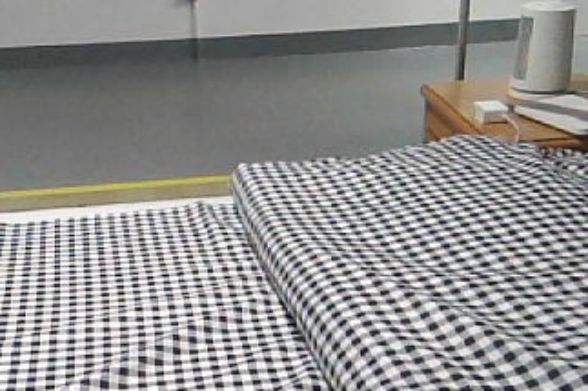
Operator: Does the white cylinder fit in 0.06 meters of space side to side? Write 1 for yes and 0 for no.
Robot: 0
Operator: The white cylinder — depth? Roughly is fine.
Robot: It's 1.9 meters away.
